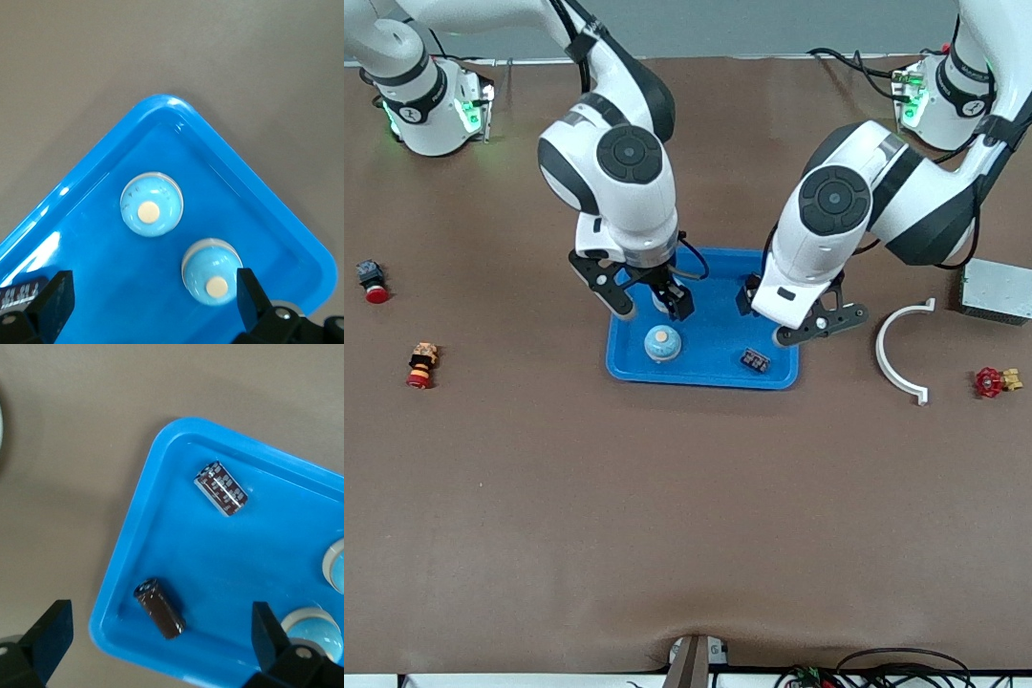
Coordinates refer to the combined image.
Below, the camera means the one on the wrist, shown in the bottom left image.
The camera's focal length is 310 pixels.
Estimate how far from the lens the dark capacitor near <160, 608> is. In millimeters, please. 313 millimeters.
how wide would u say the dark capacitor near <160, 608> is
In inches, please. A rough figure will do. 1 inch.
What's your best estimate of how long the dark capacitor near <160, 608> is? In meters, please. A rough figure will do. 0.07 meters.
